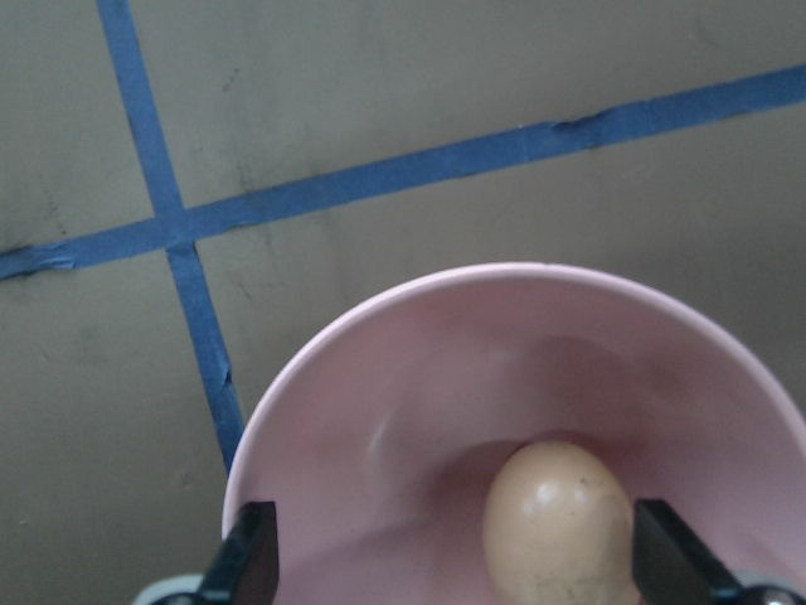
Which way, and how far, should the hand shift sideways to be centered on the egg @ (559,517)? Use centimetres. A rough figure will do. Spell it out. Answer: right three centimetres
Report the depth value at the egg @ (559,517). Use centimetres. A rough figure will do. Spell it out. Answer: fifteen centimetres
To aim at the pink bowl @ (377,340), must I shift up or down in what my camera sees? Answer: up
Must the end effector translate rightward to align with the pink bowl @ (377,340)? Answer yes or no. Answer: no
